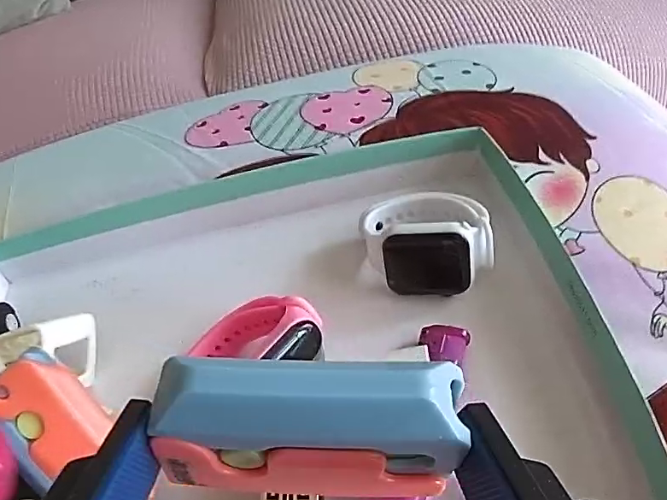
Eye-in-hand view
the white smartwatch at [431, 243] observed depth: 21 cm
the white smartwatch at [431, 243] - width: 6 cm
